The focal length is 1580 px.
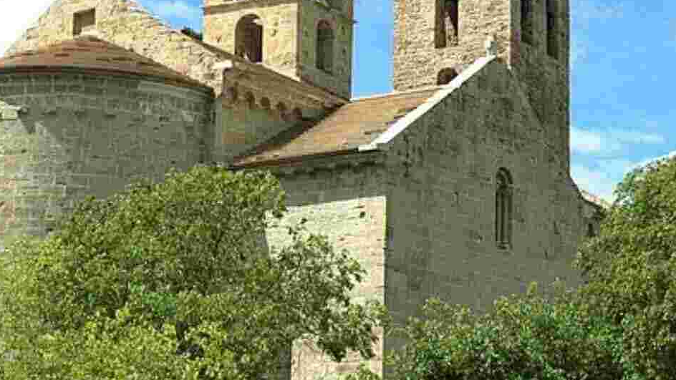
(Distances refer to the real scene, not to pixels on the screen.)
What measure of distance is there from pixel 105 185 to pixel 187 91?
10.4 ft

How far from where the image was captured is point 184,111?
3581 centimetres

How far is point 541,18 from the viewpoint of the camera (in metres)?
45.2

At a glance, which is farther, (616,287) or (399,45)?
(399,45)

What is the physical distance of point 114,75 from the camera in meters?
34.6

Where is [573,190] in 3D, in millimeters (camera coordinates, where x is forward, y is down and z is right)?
(39923, 21, 5886)

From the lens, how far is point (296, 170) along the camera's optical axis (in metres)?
34.6

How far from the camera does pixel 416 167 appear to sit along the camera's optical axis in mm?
34112

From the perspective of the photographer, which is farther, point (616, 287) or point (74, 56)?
point (74, 56)

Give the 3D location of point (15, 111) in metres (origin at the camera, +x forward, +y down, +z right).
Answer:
(34.62, -1.73, -7.13)

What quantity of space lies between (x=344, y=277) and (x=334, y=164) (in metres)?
4.73

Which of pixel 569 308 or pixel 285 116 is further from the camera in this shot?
pixel 285 116

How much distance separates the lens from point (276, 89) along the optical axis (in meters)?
37.8

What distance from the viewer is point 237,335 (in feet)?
88.4

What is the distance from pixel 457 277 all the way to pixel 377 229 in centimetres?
289

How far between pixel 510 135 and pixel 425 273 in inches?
209

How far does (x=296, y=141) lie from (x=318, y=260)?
6.65 meters

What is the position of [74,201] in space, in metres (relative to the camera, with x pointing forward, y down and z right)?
(34.07, 0.25, -5.73)

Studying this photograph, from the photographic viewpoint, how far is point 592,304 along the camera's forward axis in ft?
92.0

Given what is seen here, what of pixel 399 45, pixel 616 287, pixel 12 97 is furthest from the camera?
pixel 399 45

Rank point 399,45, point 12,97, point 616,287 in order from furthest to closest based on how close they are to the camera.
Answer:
point 399,45 → point 12,97 → point 616,287

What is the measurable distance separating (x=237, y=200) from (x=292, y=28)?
17651 millimetres

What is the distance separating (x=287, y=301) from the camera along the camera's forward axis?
28727 mm
